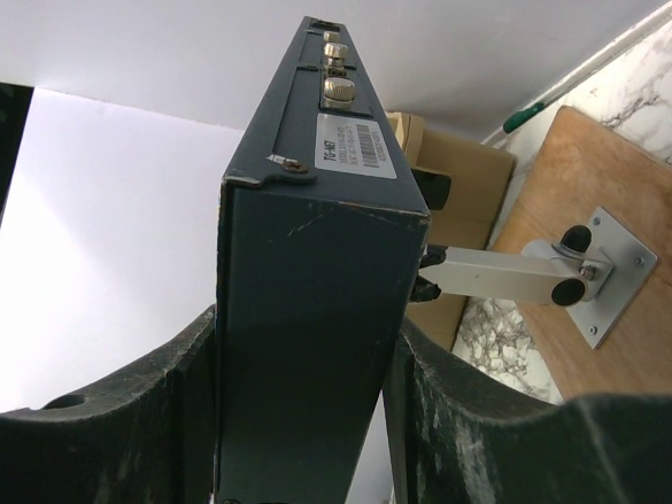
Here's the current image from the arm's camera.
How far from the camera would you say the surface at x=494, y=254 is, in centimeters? 37.5 cm
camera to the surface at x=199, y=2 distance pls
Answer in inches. 23.2 in
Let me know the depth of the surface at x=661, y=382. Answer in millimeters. 332 mm
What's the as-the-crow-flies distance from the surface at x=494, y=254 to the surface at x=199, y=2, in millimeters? 505 mm
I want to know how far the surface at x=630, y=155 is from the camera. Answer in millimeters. 417 mm
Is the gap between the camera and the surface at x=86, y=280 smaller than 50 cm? no
